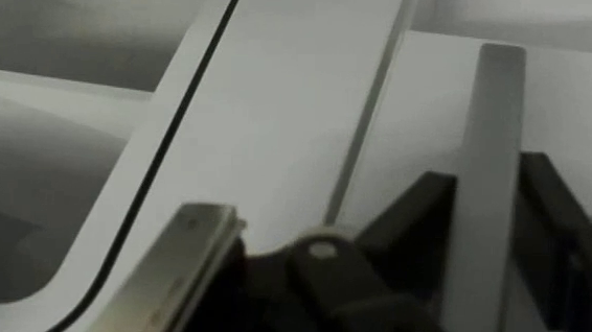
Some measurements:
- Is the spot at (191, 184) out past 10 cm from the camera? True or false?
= True
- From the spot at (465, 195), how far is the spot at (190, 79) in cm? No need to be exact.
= 11
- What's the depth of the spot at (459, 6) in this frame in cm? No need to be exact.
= 35
